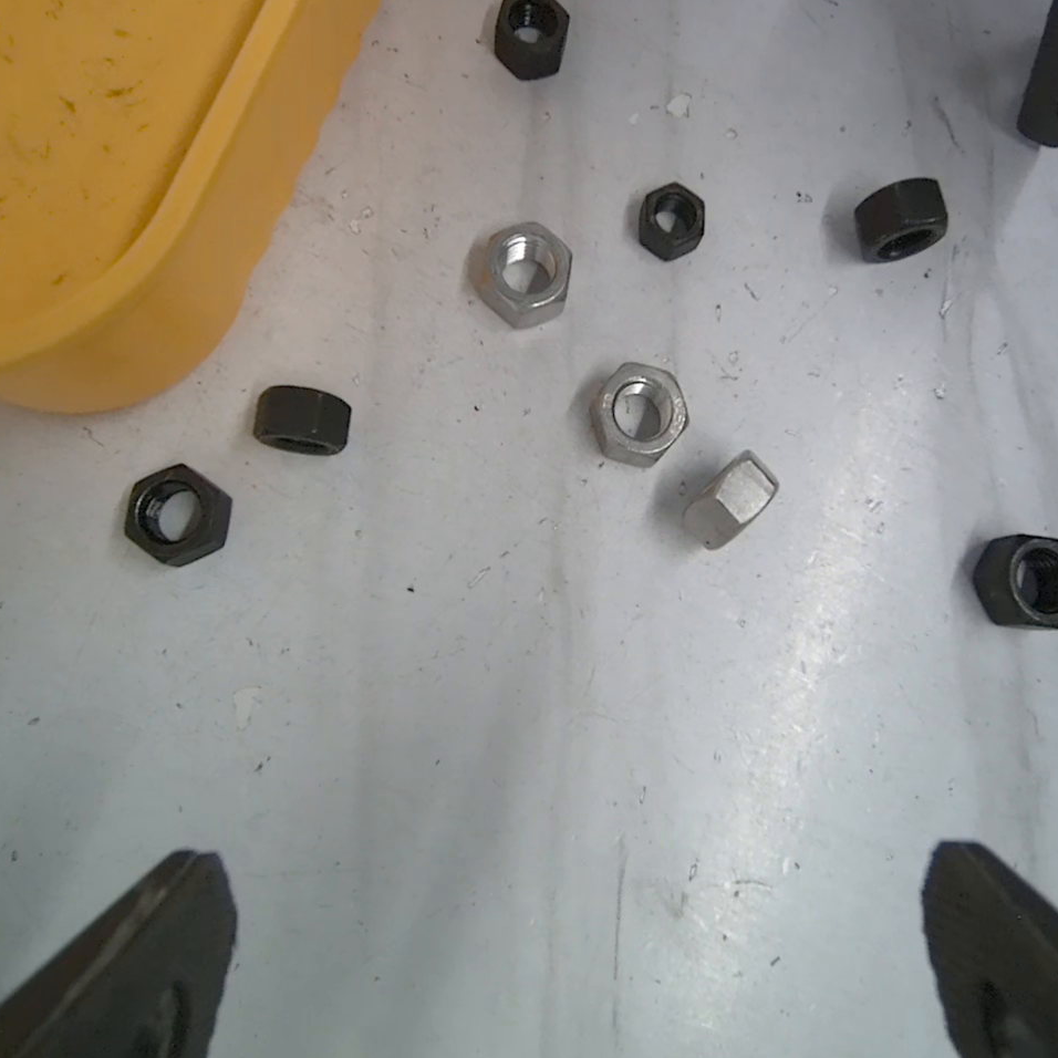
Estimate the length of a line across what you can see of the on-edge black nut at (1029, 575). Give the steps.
True span ≈ 2.3 cm
Edges: (1026, 626), (1032, 536)
Apparent span = √((1032 - 1026)² + (626 - 536)²) = 90 px
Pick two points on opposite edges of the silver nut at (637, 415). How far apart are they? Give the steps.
True span ≈ 2.7 cm
Edges: (602, 451), (675, 378)
Apparent span = √((675 - 602)² + (451 - 378)²) = 103 px
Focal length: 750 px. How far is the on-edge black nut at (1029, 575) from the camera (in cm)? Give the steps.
Distance from the camera = focal length × true span / apparent span = 750 × 2.3 / 90 = 19.2 cm
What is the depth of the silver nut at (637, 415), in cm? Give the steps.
Distance from the camera = focal length × true span / apparent span = 750 × 2.7 / 103 = 19.7 cm
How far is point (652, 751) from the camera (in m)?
0.192
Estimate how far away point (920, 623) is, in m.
0.209
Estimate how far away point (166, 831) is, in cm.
17.4
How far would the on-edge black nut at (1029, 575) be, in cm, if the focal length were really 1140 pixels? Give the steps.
Distance from the camera = focal length × true span / apparent span = 1140 × 2.3 / 90 = 29.1 cm
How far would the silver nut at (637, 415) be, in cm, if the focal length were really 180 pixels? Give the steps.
Distance from the camera = focal length × true span / apparent span = 180 × 2.7 / 103 = 4.7 cm
